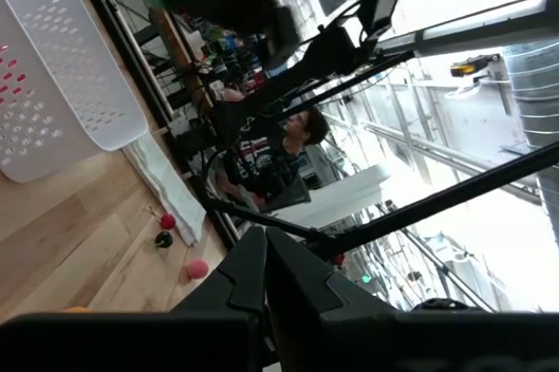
From the fingertips, the distance to the pink ball seen at (198,266) comes to 17.3 inches.
